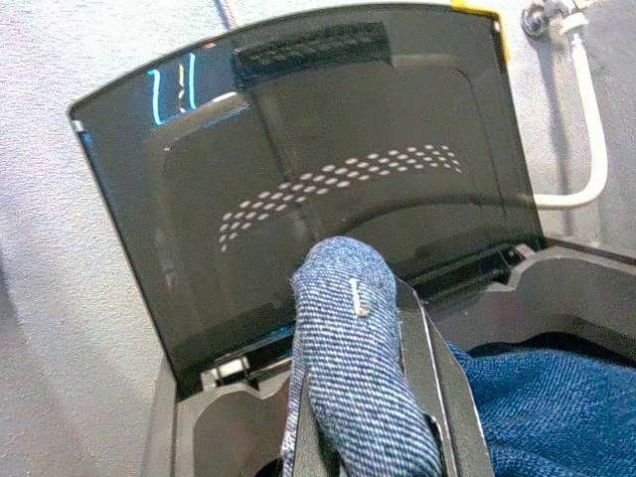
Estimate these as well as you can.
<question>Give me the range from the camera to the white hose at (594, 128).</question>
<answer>58.3 cm from the camera.</answer>
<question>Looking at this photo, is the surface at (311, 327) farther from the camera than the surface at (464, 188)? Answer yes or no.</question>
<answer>No.</answer>
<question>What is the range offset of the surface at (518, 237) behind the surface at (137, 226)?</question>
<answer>Approximately 11.3 cm.</answer>
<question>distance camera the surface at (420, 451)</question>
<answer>The surface at (420, 451) sits about 5.8 cm away.</answer>
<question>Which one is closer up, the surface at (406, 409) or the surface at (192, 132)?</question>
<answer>The surface at (406, 409) is closer.</answer>
